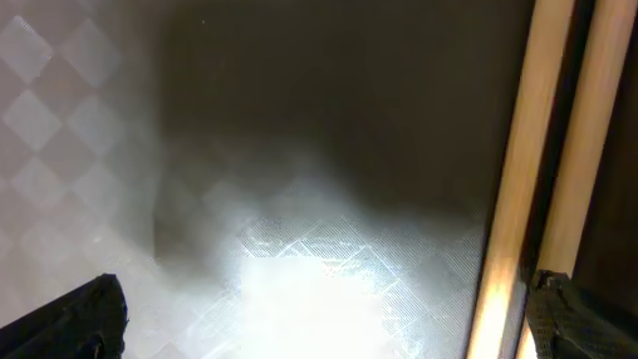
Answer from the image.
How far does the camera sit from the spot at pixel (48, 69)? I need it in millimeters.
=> 102 mm
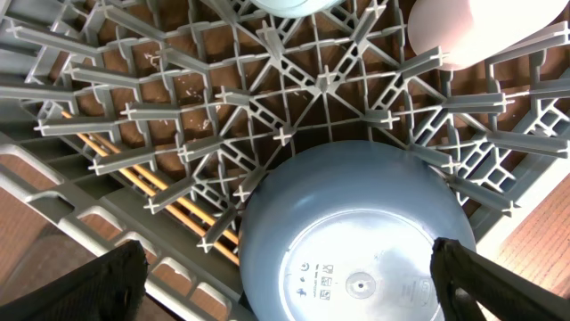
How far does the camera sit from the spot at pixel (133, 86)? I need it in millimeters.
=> 290 mm
